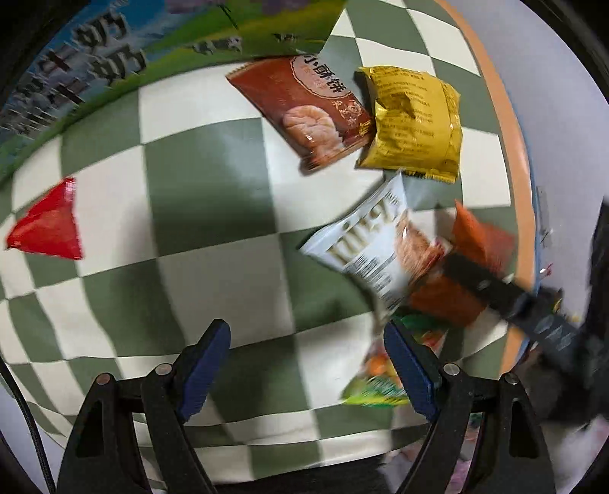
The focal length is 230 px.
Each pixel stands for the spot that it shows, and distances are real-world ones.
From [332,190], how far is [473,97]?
18.0 centimetres

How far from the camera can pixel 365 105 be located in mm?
125

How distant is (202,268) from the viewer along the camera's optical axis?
12.8 centimetres

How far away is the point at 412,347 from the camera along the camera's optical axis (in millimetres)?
82

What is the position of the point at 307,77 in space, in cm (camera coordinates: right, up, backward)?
(0.0, 11.1, -11.2)

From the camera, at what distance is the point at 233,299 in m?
0.136

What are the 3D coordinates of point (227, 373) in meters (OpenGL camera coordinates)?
(-0.057, -0.083, -0.147)

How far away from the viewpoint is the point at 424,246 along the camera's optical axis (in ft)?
0.495

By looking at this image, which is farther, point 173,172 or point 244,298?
point 244,298

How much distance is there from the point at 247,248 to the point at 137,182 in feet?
0.266

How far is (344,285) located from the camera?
0.149 meters

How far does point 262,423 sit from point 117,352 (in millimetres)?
134

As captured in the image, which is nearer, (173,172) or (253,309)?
(173,172)

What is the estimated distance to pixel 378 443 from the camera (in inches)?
7.27

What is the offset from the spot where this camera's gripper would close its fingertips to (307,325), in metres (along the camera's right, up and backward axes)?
(0.001, -0.010, -0.019)

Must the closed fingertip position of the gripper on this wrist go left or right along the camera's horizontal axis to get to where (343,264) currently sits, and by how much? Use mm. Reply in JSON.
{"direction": "right", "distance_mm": 23}

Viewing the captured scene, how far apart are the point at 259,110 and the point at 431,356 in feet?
0.496

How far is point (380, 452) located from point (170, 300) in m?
0.262

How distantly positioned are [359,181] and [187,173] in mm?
103

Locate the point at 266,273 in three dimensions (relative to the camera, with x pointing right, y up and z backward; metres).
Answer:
(-0.024, -0.009, -0.136)

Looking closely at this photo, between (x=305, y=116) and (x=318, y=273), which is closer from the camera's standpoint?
(x=305, y=116)

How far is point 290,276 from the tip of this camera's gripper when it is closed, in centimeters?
2.7

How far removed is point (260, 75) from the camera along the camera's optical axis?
0.107 meters

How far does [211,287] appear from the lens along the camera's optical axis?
131 millimetres

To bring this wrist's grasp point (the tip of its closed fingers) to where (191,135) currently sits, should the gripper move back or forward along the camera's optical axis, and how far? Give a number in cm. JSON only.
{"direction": "back", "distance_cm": 2.1}
